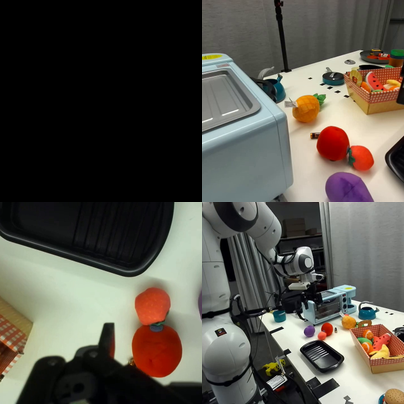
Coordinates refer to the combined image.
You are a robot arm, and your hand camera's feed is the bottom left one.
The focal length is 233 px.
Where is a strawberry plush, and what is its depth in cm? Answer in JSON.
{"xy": [152, 305], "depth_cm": 34.1}
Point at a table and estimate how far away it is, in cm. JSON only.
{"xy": [70, 296], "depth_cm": 39.2}
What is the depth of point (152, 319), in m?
0.347
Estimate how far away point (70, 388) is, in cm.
11.1
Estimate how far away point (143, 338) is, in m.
0.346
